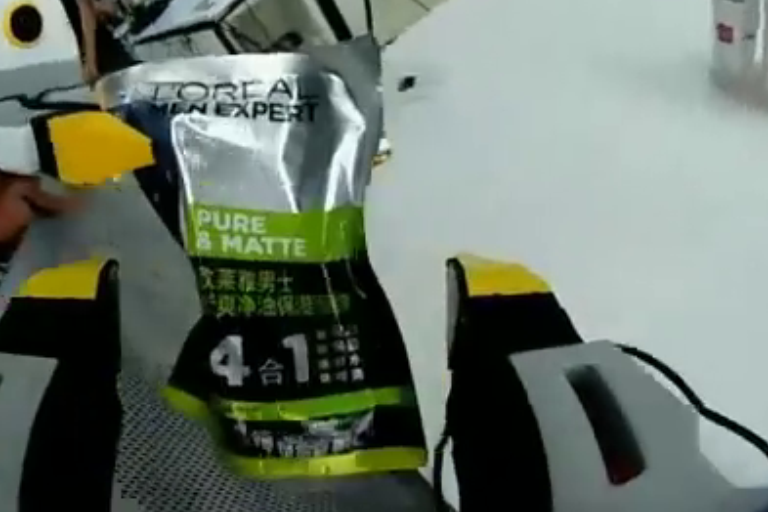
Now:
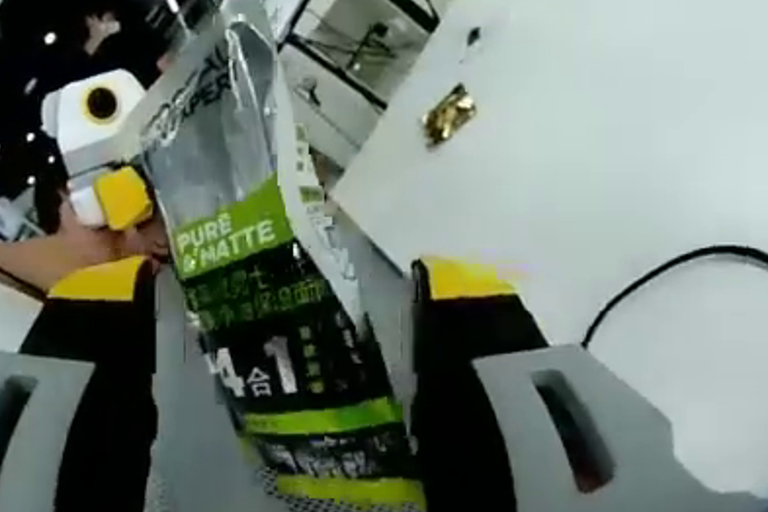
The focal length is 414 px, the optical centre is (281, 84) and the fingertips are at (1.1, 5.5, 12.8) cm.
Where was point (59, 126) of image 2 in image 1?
out of view
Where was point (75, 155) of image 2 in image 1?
out of view
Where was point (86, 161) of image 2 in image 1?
[4, 87]
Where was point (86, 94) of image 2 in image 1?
[12, 8]
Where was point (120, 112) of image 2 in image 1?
[42, 39]
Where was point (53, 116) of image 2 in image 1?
out of view
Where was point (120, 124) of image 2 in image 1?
[39, 53]
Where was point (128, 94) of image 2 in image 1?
[53, 22]
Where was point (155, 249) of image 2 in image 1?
[35, 197]
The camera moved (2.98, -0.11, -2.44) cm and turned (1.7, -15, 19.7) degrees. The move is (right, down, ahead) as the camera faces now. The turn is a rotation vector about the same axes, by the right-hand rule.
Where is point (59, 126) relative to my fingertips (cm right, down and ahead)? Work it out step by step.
In image 1: out of view, so can't triangulate
Estimated depth ~ 25.3 cm
Right of the camera ~ -15.1 cm
Down from the camera ~ 2.9 cm
Offset = (right, down, depth) - fingertips = (-15.1, 2.9, 25.3) - (1.1, 5.5, 12.8) = (-16.2, -2.6, 12.5) cm
If I closed now, would that point be between the fingertips? no
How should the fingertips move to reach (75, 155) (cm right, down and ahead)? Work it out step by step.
In image 1: out of view, so can't triangulate
Estimated depth ~ 25.1 cm
Right of the camera ~ -13.9 cm
Down from the camera ~ 4.8 cm
Offset = (right, down, depth) - fingertips = (-13.9, 4.8, 25.1) - (1.1, 5.5, 12.8) = (-15.0, -0.7, 12.3) cm
If I closed now, would that point be between the fingertips? no
